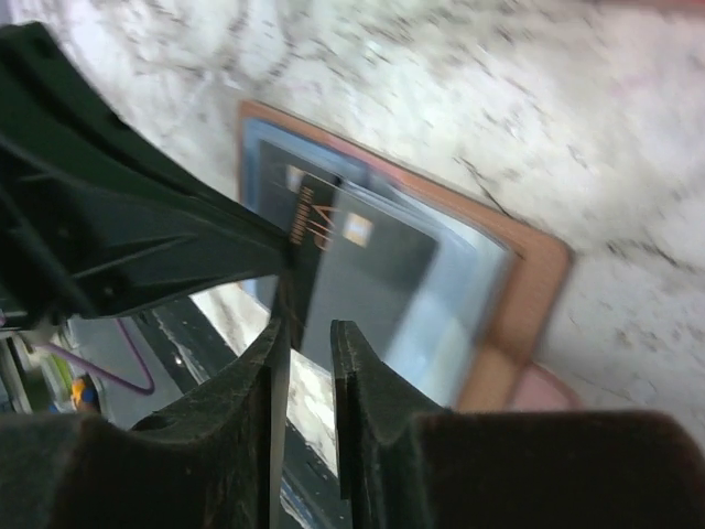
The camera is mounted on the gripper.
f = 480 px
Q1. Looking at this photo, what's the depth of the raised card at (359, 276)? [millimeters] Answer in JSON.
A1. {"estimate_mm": 180}

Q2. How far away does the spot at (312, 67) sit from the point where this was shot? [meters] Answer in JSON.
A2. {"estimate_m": 0.185}

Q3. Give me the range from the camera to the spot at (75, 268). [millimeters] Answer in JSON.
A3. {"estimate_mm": 172}

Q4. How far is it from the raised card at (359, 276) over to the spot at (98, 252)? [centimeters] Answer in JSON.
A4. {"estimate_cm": 9.9}

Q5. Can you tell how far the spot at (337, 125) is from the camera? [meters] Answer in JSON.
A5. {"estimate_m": 0.183}

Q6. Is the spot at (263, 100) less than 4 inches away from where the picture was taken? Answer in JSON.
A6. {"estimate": false}

